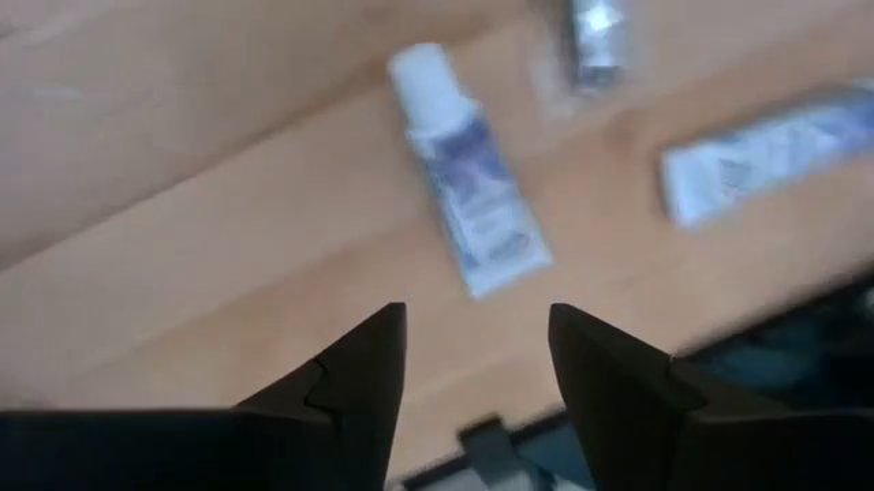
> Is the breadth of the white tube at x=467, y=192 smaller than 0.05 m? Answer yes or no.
yes
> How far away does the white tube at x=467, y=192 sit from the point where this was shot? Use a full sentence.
The distance from the camera to the white tube at x=467, y=192 is 15.3 cm.
